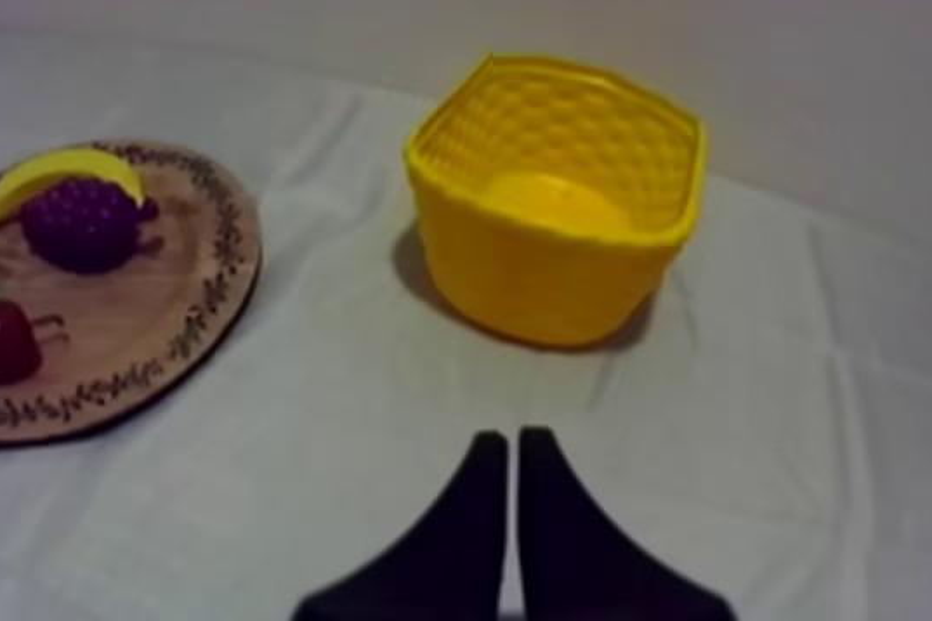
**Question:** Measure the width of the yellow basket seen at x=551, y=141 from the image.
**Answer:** 17.2cm

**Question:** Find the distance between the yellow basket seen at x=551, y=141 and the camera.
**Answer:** 55.5cm

